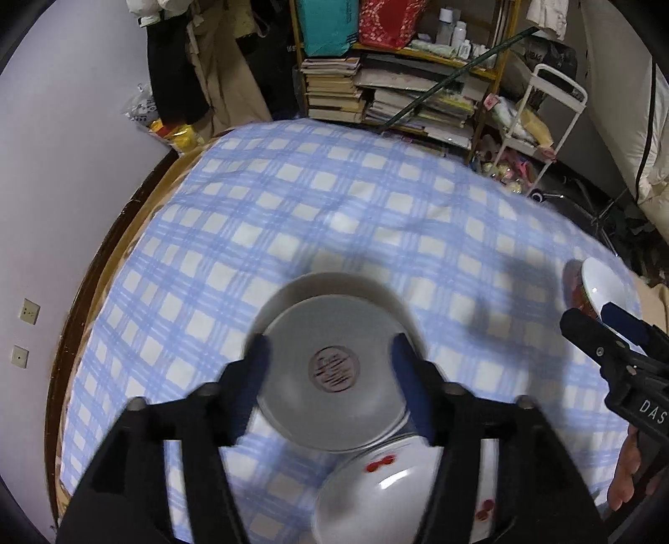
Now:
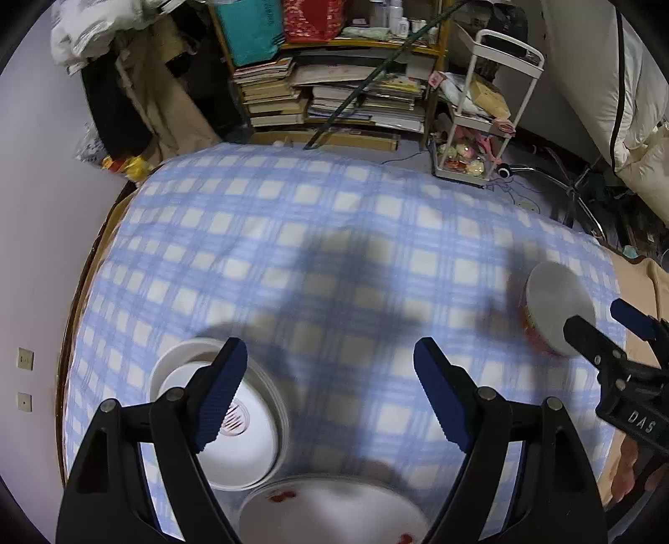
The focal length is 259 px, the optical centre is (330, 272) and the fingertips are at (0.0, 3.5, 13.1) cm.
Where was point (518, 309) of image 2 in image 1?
[572, 293]
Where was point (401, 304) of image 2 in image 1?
[491, 277]
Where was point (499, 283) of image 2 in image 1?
[558, 270]
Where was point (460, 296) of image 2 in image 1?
[533, 276]
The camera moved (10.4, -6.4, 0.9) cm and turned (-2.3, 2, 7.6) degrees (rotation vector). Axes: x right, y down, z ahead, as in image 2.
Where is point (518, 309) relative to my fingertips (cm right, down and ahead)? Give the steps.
Match in image 1: (572, 293)
Lens distortion: too large to triangulate
Depth by eye ≈ 23.8 cm
Right of the camera ≈ 21.6 cm
Down from the camera ≈ 4.3 cm
From the fingertips = (right, down, depth) − fingertips = (21.6, 4.3, 23.8) − (0.0, 3.5, 13.1) = (21.6, 0.8, 10.7) cm
Between the fingers? no
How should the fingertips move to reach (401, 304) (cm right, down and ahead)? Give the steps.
Match in image 1: (491, 277)
Lens distortion: too large to triangulate
Depth by eye ≈ 25.2 cm
Right of the camera ≈ 7.1 cm
Down from the camera ≈ 3.3 cm
From the fingertips = (right, down, depth) − fingertips = (7.1, 3.3, 25.2) − (0.0, 3.5, 13.1) = (7.1, -0.2, 12.1) cm
Between the fingers? no
